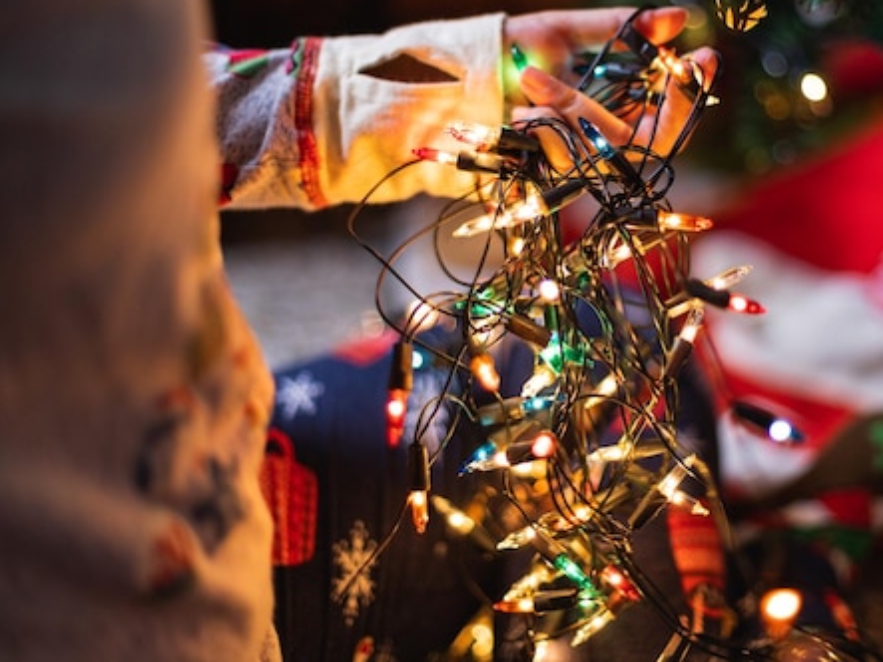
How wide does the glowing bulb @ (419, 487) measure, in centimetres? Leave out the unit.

1.3

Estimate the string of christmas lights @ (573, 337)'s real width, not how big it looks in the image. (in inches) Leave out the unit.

10.0

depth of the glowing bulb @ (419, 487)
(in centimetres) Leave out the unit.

111.1

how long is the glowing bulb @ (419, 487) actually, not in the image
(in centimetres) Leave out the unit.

6.0

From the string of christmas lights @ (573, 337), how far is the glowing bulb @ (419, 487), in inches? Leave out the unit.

5.6

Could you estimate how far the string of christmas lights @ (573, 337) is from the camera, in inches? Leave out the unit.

44.0

